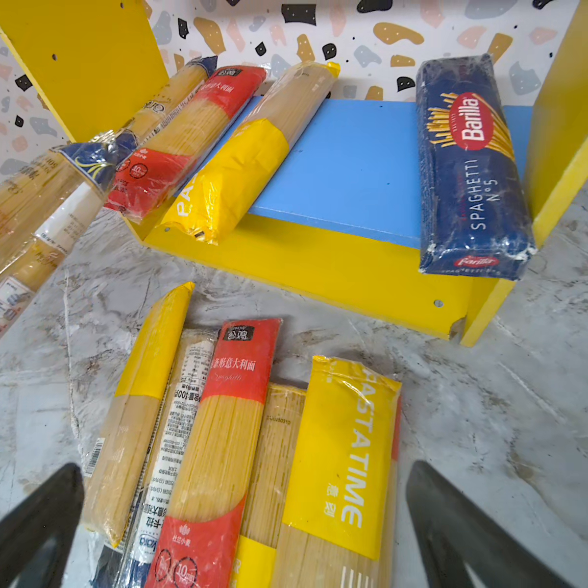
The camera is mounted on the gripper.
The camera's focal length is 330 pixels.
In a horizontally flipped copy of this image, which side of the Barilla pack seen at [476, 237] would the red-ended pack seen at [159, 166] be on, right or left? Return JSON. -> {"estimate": "right"}
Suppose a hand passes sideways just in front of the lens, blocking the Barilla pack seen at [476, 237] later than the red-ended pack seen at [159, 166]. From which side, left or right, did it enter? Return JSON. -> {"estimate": "left"}
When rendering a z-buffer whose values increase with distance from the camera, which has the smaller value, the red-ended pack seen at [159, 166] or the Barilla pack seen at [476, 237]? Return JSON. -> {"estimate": "the Barilla pack"}
